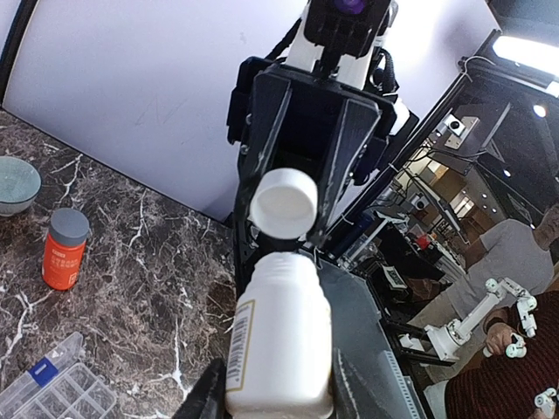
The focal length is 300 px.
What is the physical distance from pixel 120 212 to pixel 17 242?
0.736ft

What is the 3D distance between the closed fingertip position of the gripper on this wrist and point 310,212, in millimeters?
61

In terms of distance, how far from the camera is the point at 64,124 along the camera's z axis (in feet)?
1.93

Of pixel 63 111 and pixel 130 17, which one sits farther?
pixel 63 111

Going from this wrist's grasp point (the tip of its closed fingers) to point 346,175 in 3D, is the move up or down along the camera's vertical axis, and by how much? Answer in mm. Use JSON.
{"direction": "up", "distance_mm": 70}

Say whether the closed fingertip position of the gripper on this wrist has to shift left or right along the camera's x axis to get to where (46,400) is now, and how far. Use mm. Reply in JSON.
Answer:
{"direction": "left", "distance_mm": 246}

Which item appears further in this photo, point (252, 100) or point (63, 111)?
point (63, 111)

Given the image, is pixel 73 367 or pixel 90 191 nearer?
pixel 73 367

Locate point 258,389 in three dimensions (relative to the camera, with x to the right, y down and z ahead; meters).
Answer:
(-0.003, 0.046, 0.068)

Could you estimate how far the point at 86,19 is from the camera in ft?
1.57

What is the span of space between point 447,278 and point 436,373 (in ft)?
10.19

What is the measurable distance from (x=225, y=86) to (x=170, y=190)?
296mm

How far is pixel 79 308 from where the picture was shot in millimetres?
333

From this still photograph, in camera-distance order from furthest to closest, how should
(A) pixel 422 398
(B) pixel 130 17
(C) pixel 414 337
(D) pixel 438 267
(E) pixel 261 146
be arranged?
(D) pixel 438 267
(C) pixel 414 337
(A) pixel 422 398
(B) pixel 130 17
(E) pixel 261 146

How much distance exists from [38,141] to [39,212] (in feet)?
0.72

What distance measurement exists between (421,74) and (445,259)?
359.9 cm

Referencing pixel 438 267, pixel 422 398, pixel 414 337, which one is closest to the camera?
pixel 422 398

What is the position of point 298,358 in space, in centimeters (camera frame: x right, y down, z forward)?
(0.7, 4.0, 7.5)

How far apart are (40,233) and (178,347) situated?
0.911ft

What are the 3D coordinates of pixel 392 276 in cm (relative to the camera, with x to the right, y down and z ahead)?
(132.5, 72.2, 307.6)

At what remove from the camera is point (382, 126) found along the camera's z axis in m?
0.17

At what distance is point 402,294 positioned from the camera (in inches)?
117.11

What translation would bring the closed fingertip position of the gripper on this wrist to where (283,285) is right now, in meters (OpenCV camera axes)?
(0.001, -0.030, 0.002)

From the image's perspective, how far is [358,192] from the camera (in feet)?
2.74

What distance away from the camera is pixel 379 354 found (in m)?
0.69

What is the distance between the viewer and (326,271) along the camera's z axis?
0.88 metres

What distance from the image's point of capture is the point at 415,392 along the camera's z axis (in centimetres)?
64.2
